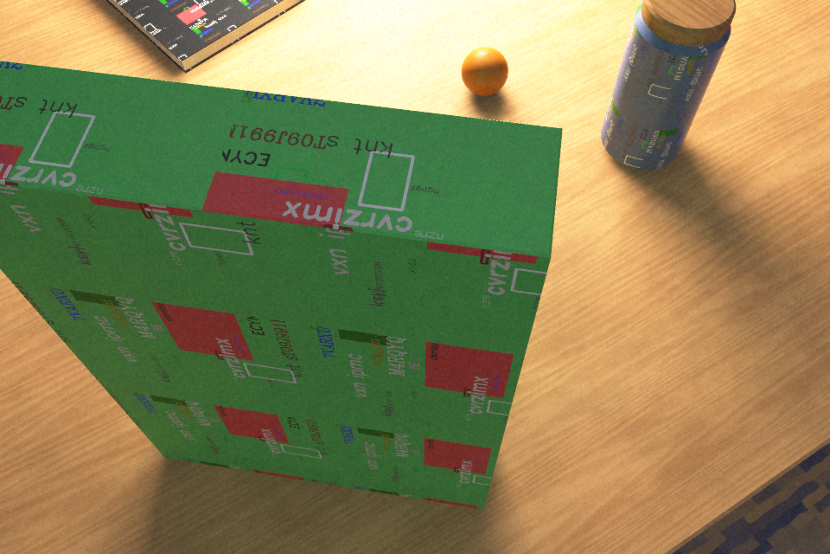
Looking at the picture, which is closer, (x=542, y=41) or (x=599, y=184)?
(x=599, y=184)

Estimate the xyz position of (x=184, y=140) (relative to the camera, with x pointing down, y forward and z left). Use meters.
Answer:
(-0.046, 0.270, 0.078)

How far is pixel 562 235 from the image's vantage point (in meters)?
0.612

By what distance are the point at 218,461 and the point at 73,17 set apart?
0.462 metres

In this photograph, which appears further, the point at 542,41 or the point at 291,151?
the point at 542,41

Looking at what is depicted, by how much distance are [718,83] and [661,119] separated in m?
0.143

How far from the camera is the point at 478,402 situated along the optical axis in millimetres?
356

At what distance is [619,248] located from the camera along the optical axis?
23.84 inches

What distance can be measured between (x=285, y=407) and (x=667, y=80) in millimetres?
348

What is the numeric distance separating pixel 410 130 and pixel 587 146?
1.358 feet

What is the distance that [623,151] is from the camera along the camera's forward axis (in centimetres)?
62.8

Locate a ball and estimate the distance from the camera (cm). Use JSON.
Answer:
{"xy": [484, 71], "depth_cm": 65.3}

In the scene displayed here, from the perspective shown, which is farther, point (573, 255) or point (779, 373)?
point (573, 255)

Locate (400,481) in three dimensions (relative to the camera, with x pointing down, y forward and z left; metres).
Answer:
(0.123, 0.483, 0.009)

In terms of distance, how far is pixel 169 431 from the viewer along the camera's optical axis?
0.471 m

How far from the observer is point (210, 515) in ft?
1.659

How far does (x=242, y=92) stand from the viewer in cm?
28.1

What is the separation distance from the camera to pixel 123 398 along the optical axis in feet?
1.420
